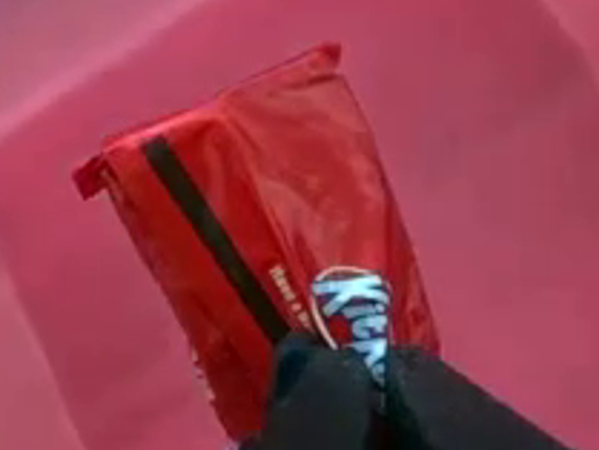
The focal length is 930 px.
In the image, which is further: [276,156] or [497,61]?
[497,61]

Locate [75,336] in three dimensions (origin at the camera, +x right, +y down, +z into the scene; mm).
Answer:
(-63, 31, 261)

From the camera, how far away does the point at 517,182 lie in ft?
0.773

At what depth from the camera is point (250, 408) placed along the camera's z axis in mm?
110

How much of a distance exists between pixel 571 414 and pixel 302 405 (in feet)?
0.507

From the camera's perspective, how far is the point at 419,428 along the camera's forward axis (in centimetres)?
8.3

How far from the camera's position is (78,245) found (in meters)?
0.265

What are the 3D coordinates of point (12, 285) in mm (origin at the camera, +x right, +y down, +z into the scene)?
(-83, 17, 269)

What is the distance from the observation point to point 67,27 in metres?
0.273

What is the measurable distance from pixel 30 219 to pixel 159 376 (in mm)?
62

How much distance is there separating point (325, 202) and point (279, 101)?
0.014m

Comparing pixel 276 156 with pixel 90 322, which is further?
pixel 90 322

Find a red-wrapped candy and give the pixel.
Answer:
[239,227]

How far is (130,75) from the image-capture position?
0.268 metres

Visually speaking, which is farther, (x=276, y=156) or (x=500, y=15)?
(x=500, y=15)

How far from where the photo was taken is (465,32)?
0.245 m

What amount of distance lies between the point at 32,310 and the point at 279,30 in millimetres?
106

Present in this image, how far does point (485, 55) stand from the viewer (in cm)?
24.2
